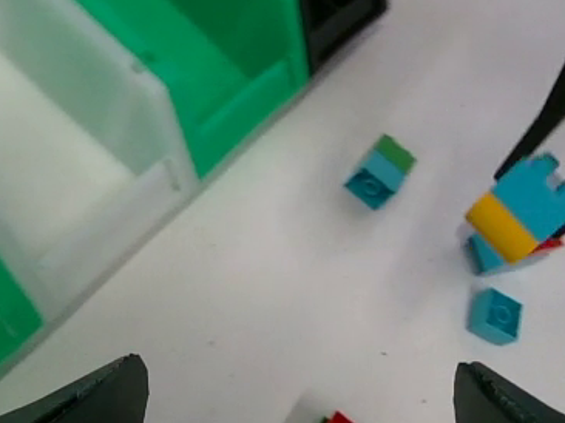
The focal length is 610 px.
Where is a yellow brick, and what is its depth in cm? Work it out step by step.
Location: (490, 218)
Opposite edges: (477, 203), (527, 255)
Size in the image = √((527 − 477)² + (255 − 203)²) = 72 px
True size ≈ 3.1 cm
Depth = focal length × true size ÷ size in the image = 610 × 3.1 ÷ 72 = 26.3 cm
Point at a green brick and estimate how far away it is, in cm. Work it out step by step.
Location: (388, 145)
Opposite edges: (380, 141), (412, 166)
Size in the image = √((412 − 380)² + (166 − 141)²) = 41 px
True size ≈ 2.9 cm
Depth = focal length × true size ÷ size in the image = 610 × 2.9 ÷ 41 = 43.1 cm
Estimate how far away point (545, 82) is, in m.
0.597
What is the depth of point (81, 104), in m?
0.353
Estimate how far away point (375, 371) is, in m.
0.411
